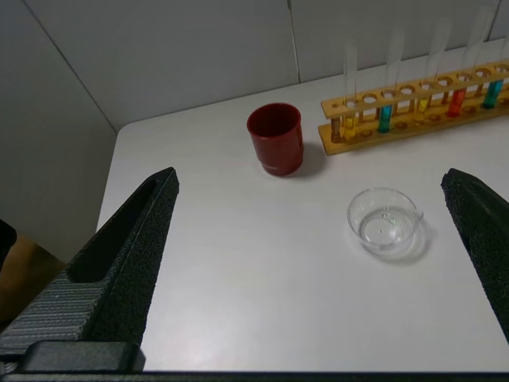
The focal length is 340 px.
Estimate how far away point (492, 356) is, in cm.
35.4
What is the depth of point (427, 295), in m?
0.402
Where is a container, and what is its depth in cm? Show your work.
Location: (384, 220)
Endpoints: (349, 203), (416, 237)
Span in the image = sqrt((416 - 349)^2 + (237 - 203)^2) = 75 px
Real span ≈ 9.8 cm
Depth = focal length * real span / span in the image = 340 * 9.8 / 75 = 44.4 cm
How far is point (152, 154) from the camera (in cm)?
62.8
